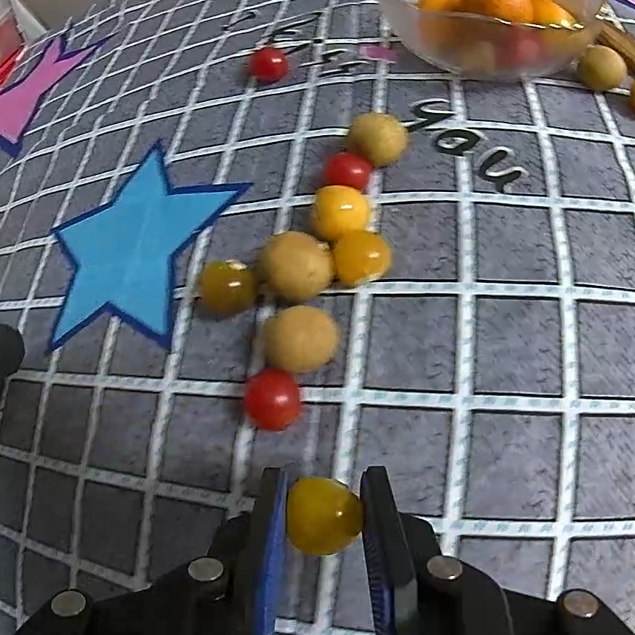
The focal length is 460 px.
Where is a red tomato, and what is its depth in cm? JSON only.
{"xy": [272, 405], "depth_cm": 15.1}
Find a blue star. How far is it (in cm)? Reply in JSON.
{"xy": [125, 245], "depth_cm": 21.3}
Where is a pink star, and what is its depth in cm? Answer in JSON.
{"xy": [9, 112], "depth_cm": 33.2}
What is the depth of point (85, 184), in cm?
24.1
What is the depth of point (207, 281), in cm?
17.1
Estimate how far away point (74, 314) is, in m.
0.210
